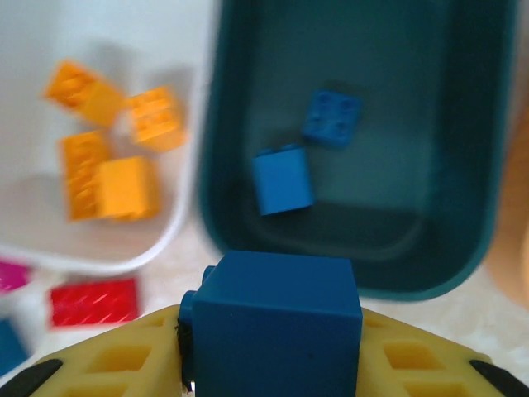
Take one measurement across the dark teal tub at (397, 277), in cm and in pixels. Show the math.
Physical size ≈ 16.2 cm
Opposite edges: (205, 126), (503, 154)
Apparent size = √((503 − 205)² + (154 − 126)²) = 299 px
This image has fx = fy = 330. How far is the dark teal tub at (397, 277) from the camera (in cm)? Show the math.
Distance from the camera = focal length × physical size / apparent size = 330 × 16.2 / 299 = 17.9 cm
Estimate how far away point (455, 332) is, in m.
0.23
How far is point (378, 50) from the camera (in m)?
0.24
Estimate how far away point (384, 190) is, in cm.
23.6
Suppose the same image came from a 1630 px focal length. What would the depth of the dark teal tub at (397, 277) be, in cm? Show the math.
Distance from the camera = focal length × physical size / apparent size = 1630 × 16.2 / 299 = 88.3 cm
